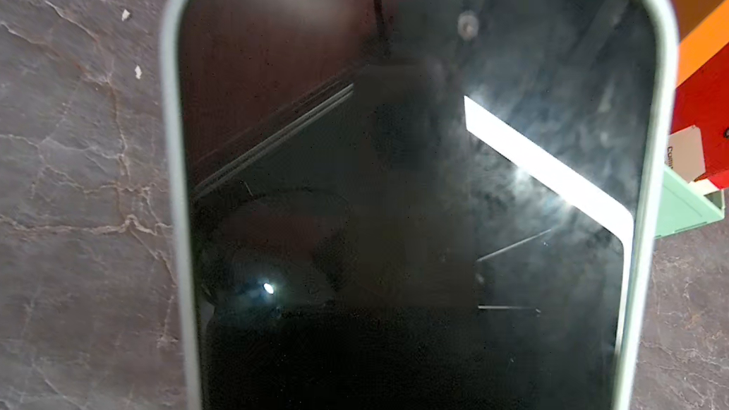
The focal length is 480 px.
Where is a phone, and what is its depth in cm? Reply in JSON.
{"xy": [420, 101], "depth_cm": 7.0}
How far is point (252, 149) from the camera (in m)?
0.072
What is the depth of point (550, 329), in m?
0.077
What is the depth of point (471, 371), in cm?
7.8
